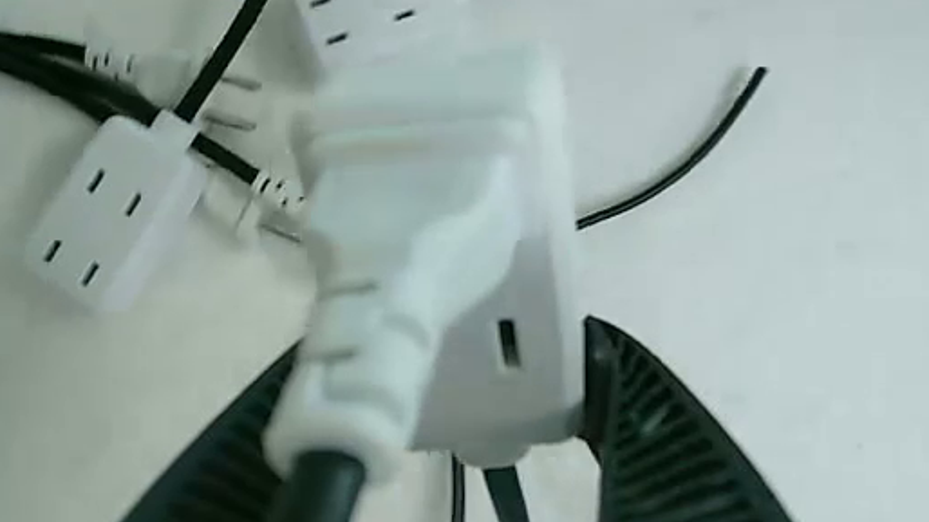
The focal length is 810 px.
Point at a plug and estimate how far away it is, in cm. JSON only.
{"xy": [120, 212], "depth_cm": 22.9}
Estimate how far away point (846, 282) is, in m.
0.283
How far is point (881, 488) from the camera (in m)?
0.276
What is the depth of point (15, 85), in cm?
23.9
